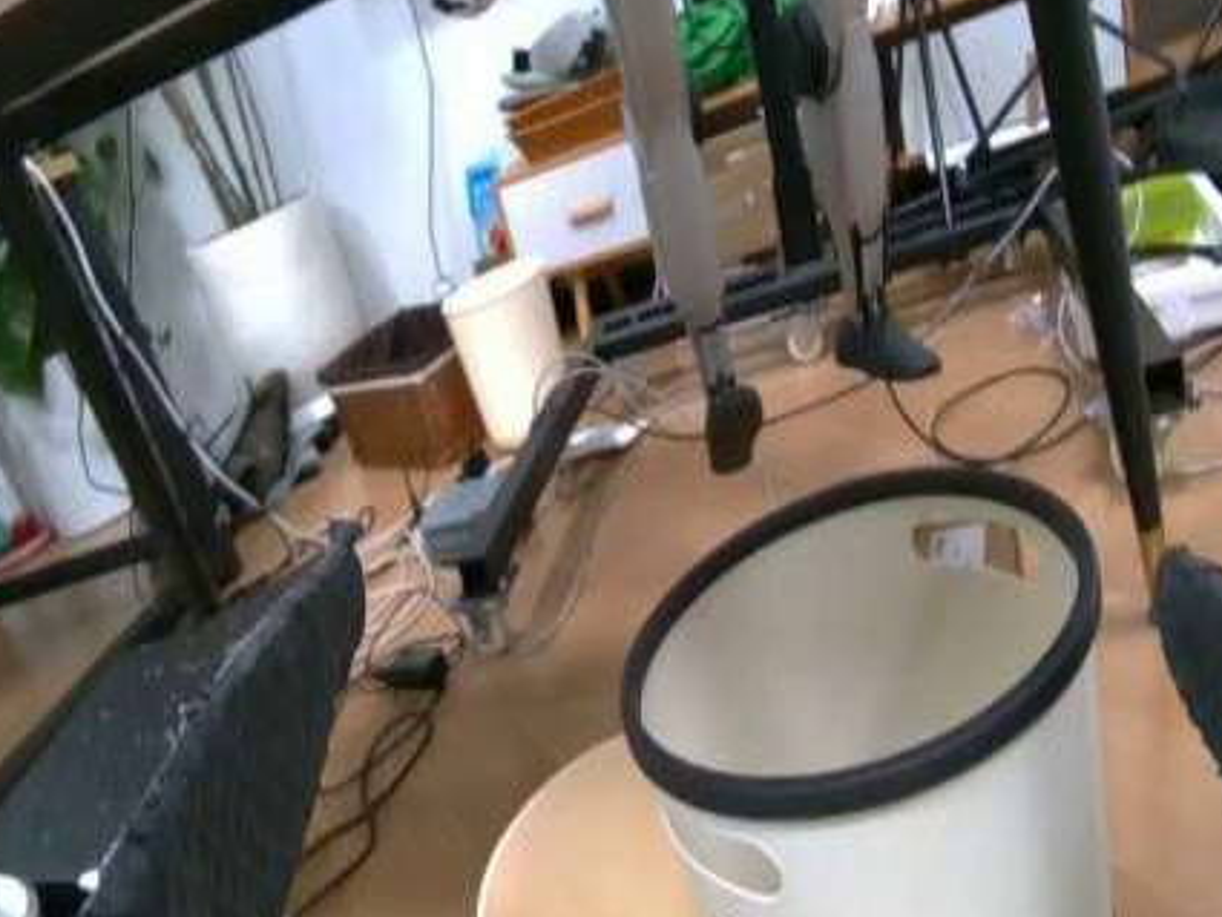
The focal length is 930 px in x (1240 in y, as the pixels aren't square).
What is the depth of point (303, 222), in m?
2.645
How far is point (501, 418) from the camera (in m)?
2.063
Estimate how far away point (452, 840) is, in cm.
118.4
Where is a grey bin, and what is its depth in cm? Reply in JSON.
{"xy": [887, 840], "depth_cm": 34.7}
